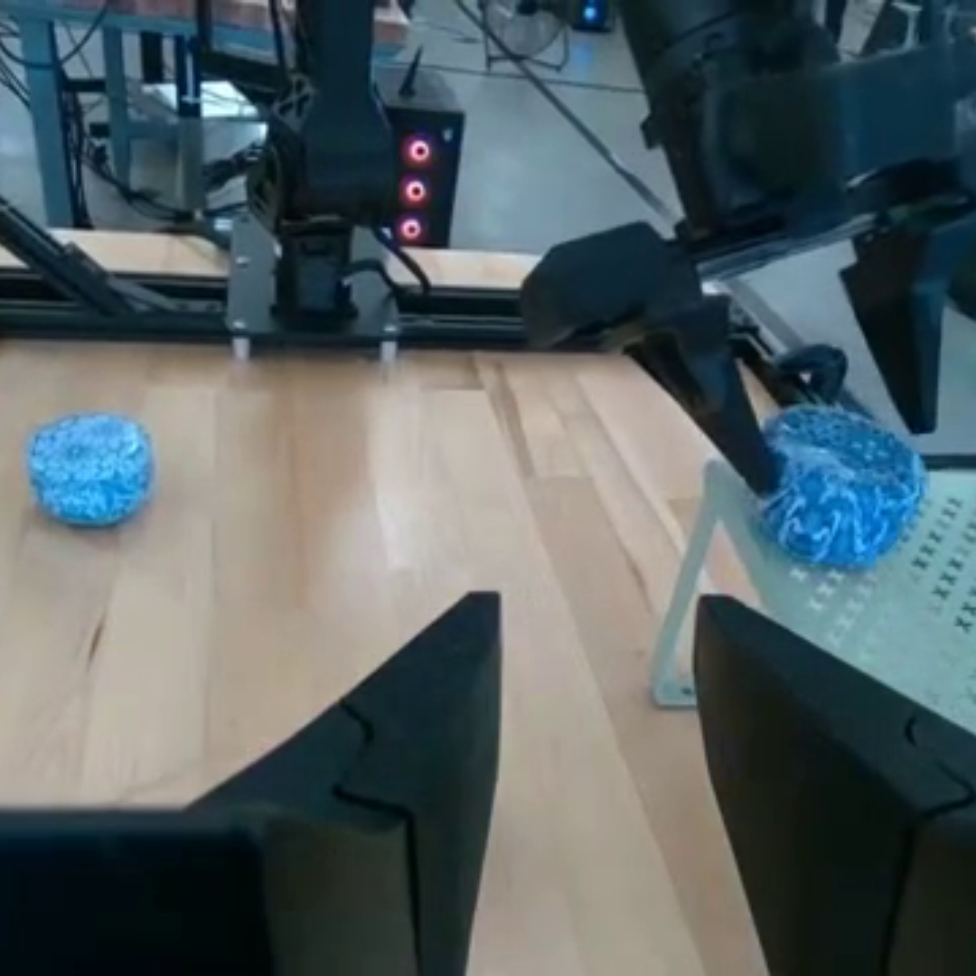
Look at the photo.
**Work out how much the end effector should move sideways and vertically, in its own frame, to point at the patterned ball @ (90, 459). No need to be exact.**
It's 9in left and 4in down in the gripper's frame.

